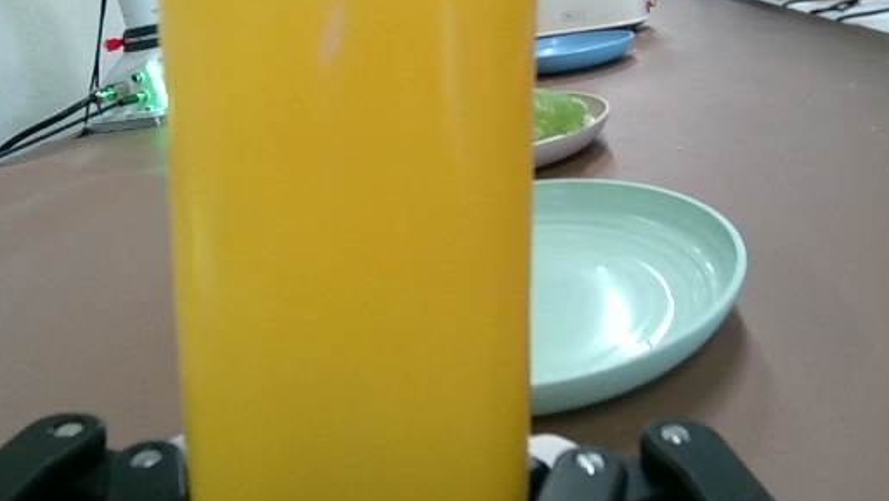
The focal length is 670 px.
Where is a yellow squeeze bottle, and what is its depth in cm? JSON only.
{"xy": [349, 32], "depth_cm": 6.9}
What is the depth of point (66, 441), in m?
0.098
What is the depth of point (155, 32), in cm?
106.9
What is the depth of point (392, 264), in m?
0.074
